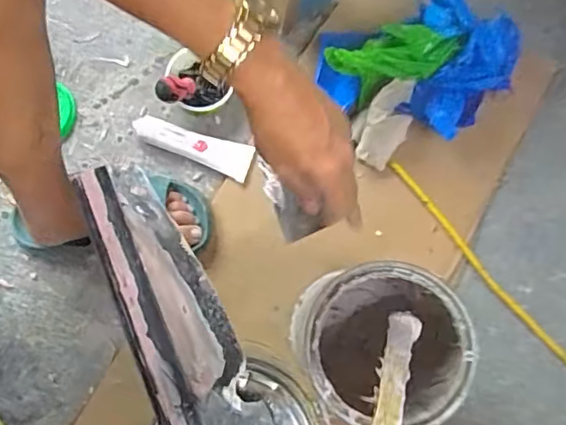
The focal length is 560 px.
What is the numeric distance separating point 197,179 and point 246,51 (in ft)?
1.35

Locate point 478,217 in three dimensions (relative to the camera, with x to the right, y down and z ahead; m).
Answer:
(0.264, 0.007, 0.794)

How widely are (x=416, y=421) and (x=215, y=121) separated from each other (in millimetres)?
467

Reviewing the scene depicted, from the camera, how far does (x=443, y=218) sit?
2.568 ft

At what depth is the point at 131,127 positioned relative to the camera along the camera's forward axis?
787 millimetres

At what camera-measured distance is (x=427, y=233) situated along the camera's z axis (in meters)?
0.78

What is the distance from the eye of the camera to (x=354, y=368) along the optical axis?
75.1cm

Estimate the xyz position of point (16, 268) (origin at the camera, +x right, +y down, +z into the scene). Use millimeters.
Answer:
(-362, 76, 734)

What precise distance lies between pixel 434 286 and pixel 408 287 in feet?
0.63

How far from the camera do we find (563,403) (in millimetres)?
763

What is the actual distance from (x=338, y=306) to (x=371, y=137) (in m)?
0.22

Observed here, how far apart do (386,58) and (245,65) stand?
0.37m

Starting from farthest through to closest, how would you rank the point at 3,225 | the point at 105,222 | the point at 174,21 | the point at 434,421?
the point at 3,225 → the point at 434,421 → the point at 105,222 → the point at 174,21

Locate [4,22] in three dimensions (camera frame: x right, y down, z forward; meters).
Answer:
(-0.195, -0.134, 0.377)

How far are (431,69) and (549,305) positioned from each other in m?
0.35

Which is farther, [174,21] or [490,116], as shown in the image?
[490,116]

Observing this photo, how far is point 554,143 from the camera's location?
813 millimetres

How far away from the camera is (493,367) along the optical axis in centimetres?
76.5

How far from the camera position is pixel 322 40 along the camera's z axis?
2.596 ft

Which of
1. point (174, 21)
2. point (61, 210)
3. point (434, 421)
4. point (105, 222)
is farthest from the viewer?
point (61, 210)

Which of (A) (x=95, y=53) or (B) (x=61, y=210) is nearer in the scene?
(B) (x=61, y=210)

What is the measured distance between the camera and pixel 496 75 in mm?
751
